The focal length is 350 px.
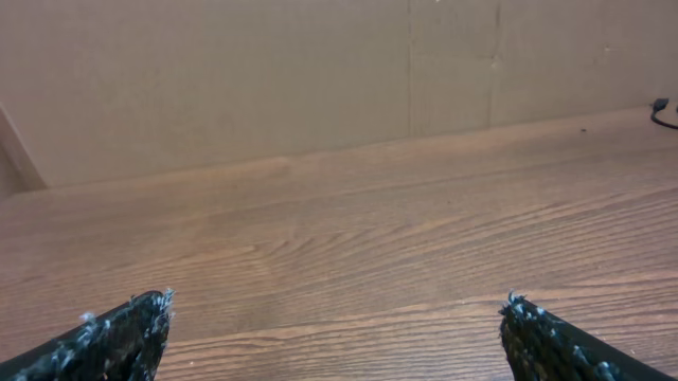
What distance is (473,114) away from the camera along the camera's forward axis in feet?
2.026

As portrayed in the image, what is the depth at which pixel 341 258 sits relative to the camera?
36.7 centimetres

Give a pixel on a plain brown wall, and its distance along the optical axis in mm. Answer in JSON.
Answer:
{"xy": [319, 74], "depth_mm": 565}

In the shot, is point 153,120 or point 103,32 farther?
point 153,120

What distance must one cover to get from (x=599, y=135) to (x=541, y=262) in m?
0.347

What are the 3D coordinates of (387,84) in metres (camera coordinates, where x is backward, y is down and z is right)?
(-0.580, -0.181, 0.079)

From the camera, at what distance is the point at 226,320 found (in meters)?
0.312

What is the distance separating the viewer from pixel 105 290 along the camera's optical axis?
366 mm

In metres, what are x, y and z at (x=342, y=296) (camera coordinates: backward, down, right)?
(-0.320, 0.098, 0.002)

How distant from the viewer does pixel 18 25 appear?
1.642 feet

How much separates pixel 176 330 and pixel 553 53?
67.9cm

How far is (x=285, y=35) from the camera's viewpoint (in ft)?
1.749

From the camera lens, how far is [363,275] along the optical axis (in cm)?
34.1

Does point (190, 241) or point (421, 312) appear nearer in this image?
point (421, 312)

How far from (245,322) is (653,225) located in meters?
0.420

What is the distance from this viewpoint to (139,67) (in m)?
0.539

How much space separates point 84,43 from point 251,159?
0.302m

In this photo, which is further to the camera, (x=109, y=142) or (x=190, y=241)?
(x=109, y=142)
